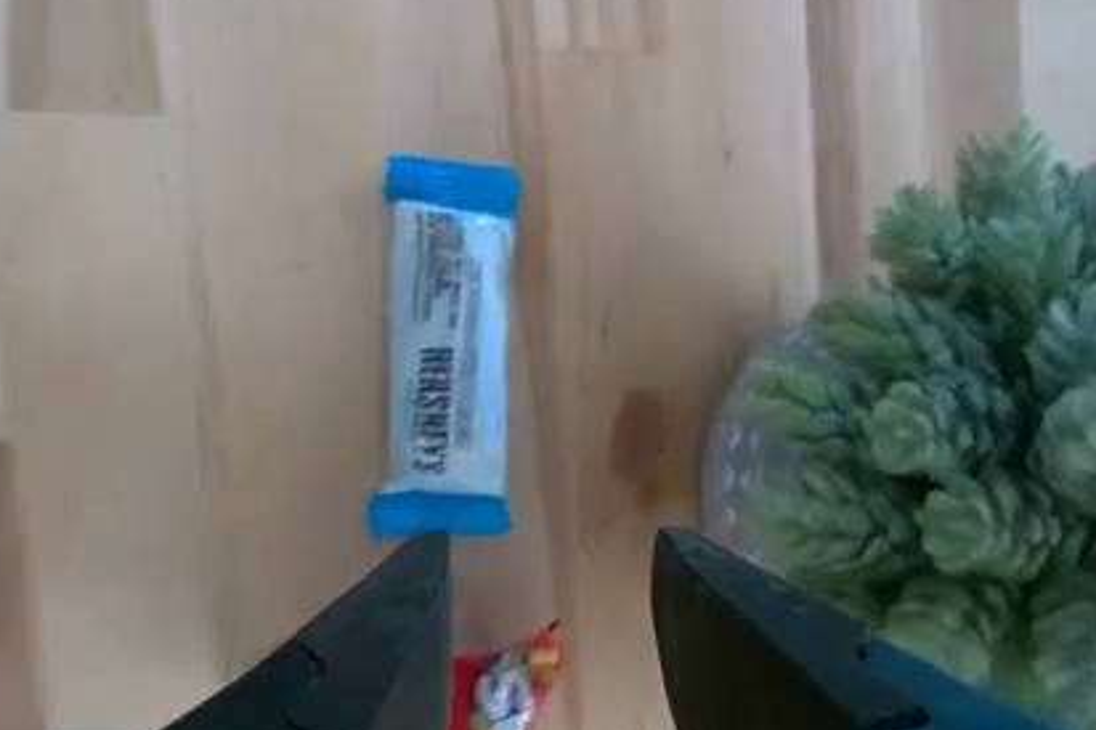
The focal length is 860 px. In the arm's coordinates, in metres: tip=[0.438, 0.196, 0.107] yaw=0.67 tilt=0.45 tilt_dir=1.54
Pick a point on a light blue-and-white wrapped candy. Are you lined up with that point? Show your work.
Light blue-and-white wrapped candy: pixel (447, 351)
Going straight down, the gripper lands at: (407, 487)
Gap right in the picture ≈ 0.009 m
Gap up in the picture ≈ 0.031 m
Picture right, in the arm's axes = (cos(yaw), sin(yaw)) = (cos(0.67), sin(0.67)) = (0.784, 0.621)
Picture up, in the arm's axes = (-sin(yaw), cos(yaw)) = (-0.621, 0.784)
Move = gap right × picture right + gap up × picture up = 0.009 × (0.784, 0.621) + 0.031 × (-0.621, 0.784) = (-0.012, 0.030) m
Goal = tip + move = (0.438, 0.196) + (-0.012, 0.030) = (0.426, 0.226) m
Length of the move = √((-0.012)² + 0.030²) = 0.032 m
Lined up (within 0.02 m)? 0.032 ≥ 0.02, so no
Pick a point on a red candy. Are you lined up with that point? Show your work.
Red candy: pixel (508, 720)
Going straight down, the gripper lands at: (407, 487)
Gap right in the picture ≈ 0.023 m
Gap up in the picture ≈ -0.056 m
Picture right, in the arm's axes = (cos(yaw), sin(yaw)) = (cos(0.67), sin(0.67)) = (0.784, 0.621)
Picture up, in the arm's axes = (-sin(yaw), cos(yaw)) = (-0.621, 0.784)
Move = gap right × picture right + gap up × picture up = 0.023 × (0.784, 0.621) + (-0.056) × (-0.621, 0.784) = (0.053, -0.030) m
Goal = tip + move = (0.438, 0.196) + (0.053, -0.030) = (0.491, 0.166) m
Length of the move = √(0.053² + (-0.030)²) = 0.061 m
Lined up (within 0.02 m)? 0.061 ≥ 0.02, so no
